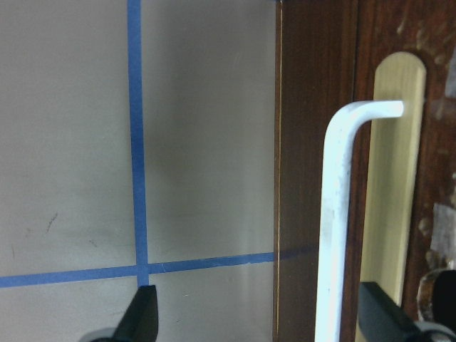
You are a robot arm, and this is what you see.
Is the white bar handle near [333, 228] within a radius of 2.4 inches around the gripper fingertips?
yes
